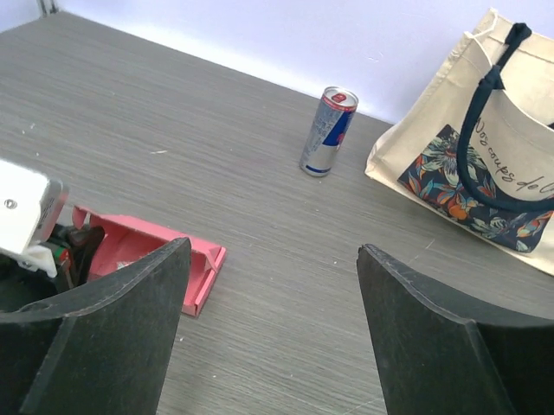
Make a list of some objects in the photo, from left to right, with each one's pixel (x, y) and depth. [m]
silver blue drink can: [338, 106], 0.465 m
beige canvas tote bag: [475, 149], 0.424 m

